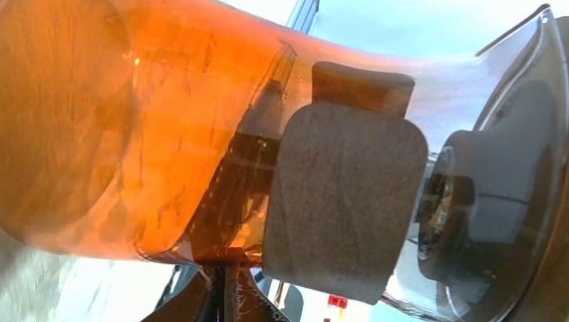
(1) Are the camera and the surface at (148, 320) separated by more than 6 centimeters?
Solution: yes
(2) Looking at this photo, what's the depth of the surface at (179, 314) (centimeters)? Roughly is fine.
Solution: 9 centimeters
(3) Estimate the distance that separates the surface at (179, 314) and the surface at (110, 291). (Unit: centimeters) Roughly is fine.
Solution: 12 centimeters
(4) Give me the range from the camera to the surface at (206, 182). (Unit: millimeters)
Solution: 108 millimeters
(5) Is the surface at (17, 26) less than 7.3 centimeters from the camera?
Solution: no
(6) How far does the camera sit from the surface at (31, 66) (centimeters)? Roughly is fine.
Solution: 11 centimeters
